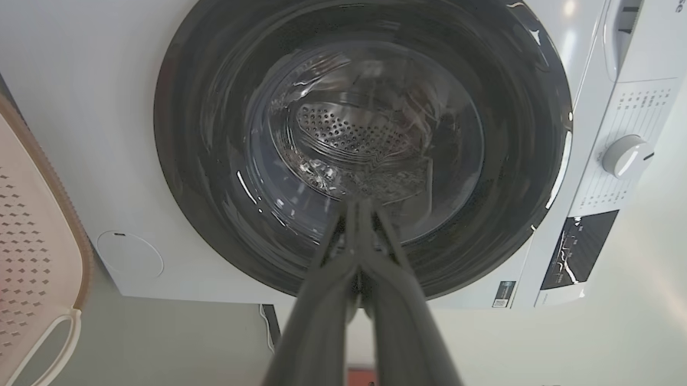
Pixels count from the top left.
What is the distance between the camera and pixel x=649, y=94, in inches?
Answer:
I'd estimate 16.3 inches.
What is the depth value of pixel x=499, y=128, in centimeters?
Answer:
It's 43.2 centimeters away.
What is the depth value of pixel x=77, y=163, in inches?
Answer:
It's about 22.1 inches away.
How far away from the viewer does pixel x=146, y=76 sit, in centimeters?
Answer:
I'd estimate 46.2 centimeters.
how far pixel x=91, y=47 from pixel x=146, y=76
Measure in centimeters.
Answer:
It comes to 7.1 centimeters.
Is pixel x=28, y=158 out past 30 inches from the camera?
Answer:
no
